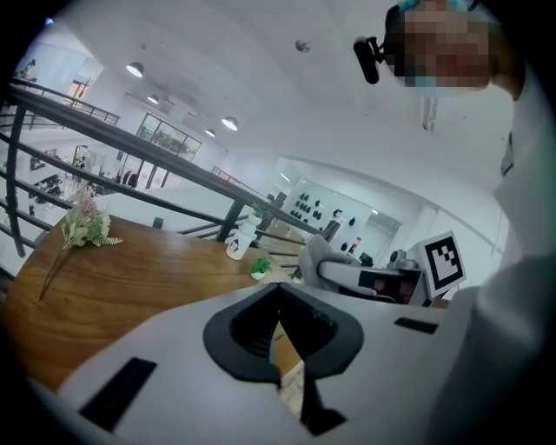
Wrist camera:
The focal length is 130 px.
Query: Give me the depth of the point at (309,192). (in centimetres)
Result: 462.2 centimetres
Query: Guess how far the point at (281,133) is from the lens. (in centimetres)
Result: 320.4 centimetres
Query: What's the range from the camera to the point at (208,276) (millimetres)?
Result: 389 millimetres
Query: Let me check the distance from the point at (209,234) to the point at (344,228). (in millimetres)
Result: 3462 millimetres
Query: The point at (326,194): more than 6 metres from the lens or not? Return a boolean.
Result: false
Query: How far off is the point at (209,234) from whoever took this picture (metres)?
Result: 2.133 metres
